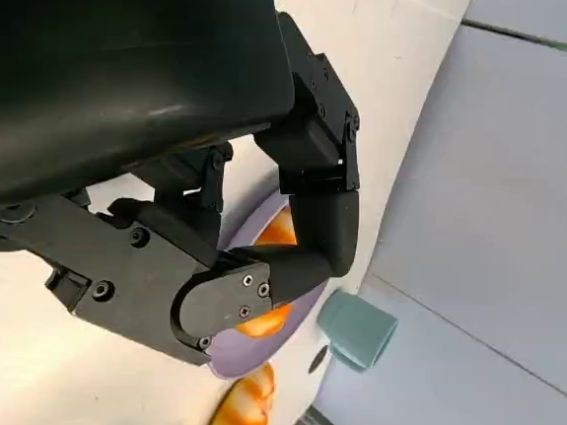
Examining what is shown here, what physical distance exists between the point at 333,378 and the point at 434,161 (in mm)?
490

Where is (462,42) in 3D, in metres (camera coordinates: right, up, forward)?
(0.224, 0.213, 0.472)

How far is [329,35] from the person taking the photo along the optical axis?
0.869 feet

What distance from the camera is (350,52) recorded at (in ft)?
0.971

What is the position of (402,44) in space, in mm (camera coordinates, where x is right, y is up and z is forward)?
(114, 161, 364)

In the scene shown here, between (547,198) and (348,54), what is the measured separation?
33.2cm

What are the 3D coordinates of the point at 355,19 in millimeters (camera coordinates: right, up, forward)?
(53, 142, 280)

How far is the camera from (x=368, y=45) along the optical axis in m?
0.312

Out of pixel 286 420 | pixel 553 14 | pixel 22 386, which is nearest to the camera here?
pixel 22 386

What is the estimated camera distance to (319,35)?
0.839ft

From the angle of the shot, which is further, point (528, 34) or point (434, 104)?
point (434, 104)

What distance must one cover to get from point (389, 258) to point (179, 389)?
0.403m

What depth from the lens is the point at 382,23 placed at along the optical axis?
0.315 m

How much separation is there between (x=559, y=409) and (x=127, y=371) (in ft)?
1.869

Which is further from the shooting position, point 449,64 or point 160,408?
point 449,64

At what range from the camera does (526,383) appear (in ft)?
1.745

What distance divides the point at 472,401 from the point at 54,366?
61.1 cm

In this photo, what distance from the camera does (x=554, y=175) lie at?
1.456 ft

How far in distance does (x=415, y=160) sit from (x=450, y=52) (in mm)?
148

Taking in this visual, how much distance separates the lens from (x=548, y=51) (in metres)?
0.418

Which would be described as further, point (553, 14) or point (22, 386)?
point (553, 14)

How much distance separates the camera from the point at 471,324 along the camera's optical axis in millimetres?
563

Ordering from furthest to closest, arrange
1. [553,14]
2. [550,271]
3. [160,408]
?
1. [550,271]
2. [553,14]
3. [160,408]
